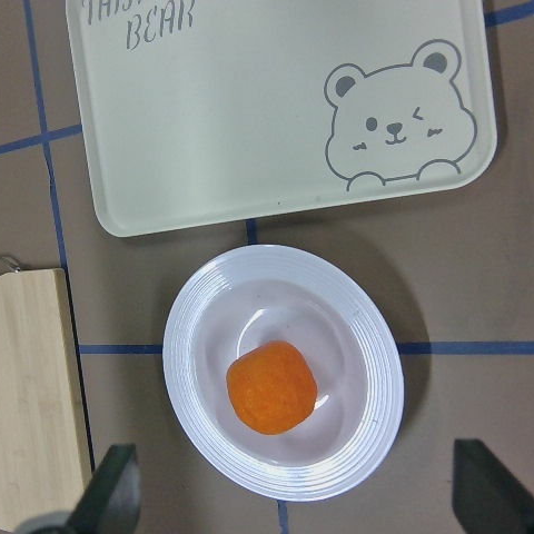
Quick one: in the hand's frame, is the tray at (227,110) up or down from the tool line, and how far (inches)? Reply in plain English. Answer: In the wrist view, the vertical jog that puts the tool tip in line with the tray at (227,110) is 6.5 in up.
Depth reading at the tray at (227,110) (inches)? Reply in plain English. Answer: The tray at (227,110) lies at roughly 18.5 in from the camera.
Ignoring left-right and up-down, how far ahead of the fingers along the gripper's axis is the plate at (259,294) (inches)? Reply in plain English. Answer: Looking down the gripper's axis, the fingertips are behind the plate at (259,294) by 11.7 in.
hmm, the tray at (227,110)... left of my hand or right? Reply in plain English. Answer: With respect to the fingers, the tray at (227,110) is located on the left.
